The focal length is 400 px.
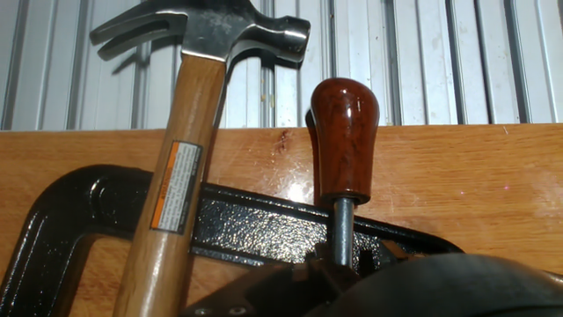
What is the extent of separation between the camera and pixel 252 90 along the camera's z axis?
288mm

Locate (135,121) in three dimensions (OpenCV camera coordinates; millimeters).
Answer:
(-108, -27, 282)

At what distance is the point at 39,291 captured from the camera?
234 millimetres

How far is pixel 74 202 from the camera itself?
249 millimetres

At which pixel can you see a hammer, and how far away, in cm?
(180, 176), 23.0 cm

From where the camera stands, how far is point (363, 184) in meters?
0.231

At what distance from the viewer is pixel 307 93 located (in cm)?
28.9

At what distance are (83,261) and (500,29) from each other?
0.337 meters

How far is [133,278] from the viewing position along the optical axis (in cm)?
21.3

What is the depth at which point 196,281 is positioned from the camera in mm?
256

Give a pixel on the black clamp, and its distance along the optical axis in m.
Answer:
(255, 231), 0.251 m

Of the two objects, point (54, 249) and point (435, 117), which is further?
point (435, 117)

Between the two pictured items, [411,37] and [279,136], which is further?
[411,37]

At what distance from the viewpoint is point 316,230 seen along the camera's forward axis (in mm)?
251

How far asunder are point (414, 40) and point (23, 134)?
0.287 m

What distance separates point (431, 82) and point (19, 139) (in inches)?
11.52

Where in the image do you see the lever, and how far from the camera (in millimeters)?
(342,140), 235 millimeters

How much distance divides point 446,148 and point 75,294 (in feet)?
0.862

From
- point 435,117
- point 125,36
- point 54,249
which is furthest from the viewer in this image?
point 435,117

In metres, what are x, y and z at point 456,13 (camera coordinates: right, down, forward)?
(0.128, -0.111, 0.304)
